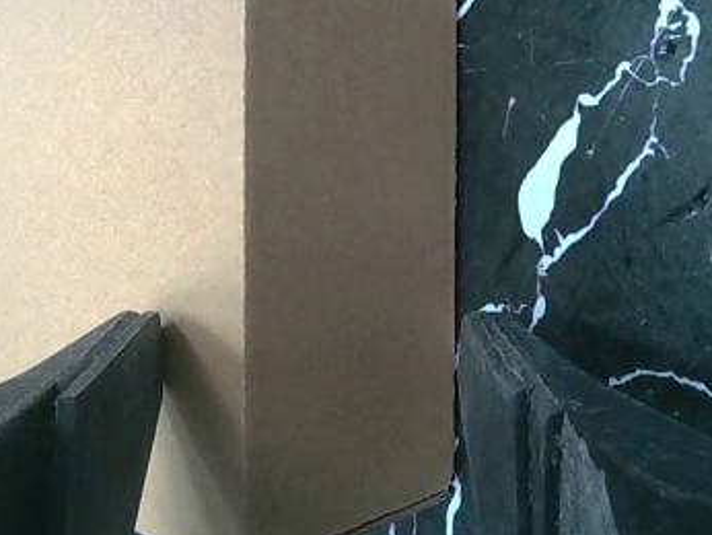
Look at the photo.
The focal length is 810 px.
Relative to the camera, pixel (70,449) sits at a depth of 10 centimetres.
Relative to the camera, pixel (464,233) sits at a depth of 18 centimetres.
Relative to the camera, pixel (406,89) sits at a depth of 16 centimetres.
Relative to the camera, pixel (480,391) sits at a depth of 14 centimetres.
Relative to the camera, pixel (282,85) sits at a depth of 14 centimetres.
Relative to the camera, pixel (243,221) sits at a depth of 14 centimetres.
